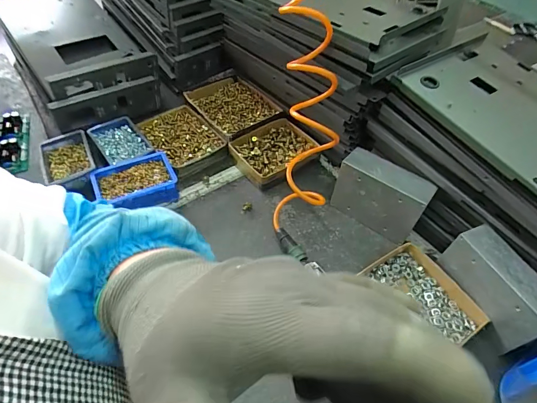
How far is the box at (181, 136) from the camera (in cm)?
78.8
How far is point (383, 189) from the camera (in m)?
0.613
